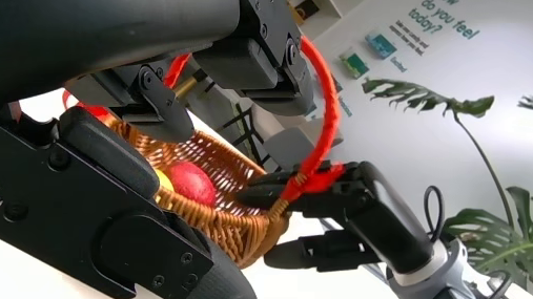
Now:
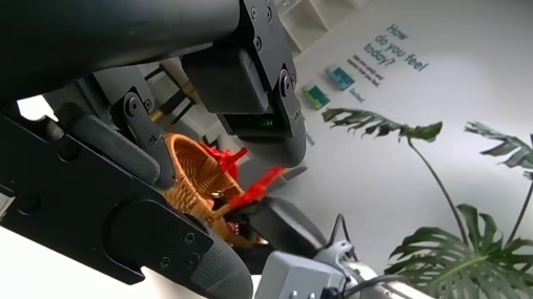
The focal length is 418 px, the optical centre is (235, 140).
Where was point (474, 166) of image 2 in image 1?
[525, 144]
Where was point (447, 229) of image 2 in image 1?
[493, 211]
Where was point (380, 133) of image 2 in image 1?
[424, 107]
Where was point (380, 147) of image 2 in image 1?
[423, 121]
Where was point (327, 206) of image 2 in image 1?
hidden
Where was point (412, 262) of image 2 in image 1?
hidden
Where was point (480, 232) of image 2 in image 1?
[532, 217]
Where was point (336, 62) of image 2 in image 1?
[378, 28]
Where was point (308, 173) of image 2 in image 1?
[344, 145]
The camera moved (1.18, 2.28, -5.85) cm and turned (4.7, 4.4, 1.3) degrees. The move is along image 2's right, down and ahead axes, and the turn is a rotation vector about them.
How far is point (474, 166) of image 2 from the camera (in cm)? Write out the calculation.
Same point in image 1: (525, 144)
Lens distortion: small
Corrected for the turn = (525, 144) rotated by (-4.7, -4.4, -1.3) degrees = (481, 171)
Disparity in x = 481 - 474 = 7 px, too small to triangulate
Estimated depth ≈ 273.2 cm
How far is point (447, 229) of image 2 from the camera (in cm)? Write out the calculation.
Same point in image 1: (493, 211)
Lens distortion: small
Corrected for the turn = (493, 211) rotated by (-4.7, -4.4, -1.3) degrees = (456, 238)
Disparity in x = 456 - 447 = 9 px, too small to triangulate
Estimated depth ≈ 263.9 cm
